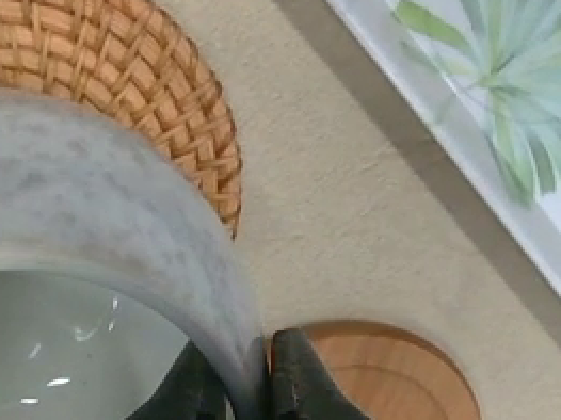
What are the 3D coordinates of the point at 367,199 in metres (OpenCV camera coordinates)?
(0.022, -0.003, 0.216)

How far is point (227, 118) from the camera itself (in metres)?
0.196

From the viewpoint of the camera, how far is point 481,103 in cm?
20.8

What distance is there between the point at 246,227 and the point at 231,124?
28mm

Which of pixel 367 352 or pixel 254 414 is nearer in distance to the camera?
pixel 254 414

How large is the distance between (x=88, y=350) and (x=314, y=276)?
0.062m

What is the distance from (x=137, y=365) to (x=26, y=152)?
0.296 ft

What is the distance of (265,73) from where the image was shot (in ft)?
0.650

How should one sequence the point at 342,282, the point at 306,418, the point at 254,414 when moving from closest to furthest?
the point at 306,418 → the point at 254,414 → the point at 342,282

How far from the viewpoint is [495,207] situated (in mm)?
206

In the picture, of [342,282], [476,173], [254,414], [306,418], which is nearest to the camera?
[306,418]

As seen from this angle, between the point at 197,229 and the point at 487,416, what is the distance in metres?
0.154

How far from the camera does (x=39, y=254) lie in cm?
10.4

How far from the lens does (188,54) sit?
0.188m

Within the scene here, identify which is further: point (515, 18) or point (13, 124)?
point (515, 18)

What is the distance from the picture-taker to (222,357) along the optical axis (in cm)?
11.7

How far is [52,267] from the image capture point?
0.345 feet

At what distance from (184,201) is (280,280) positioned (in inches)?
3.50

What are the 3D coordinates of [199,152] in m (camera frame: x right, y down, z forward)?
(-0.019, -0.013, 0.198)

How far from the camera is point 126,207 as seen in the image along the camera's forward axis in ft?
0.391

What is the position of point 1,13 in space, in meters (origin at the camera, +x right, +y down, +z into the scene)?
(-0.059, -0.041, 0.176)

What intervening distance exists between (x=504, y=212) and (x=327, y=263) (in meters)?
0.046
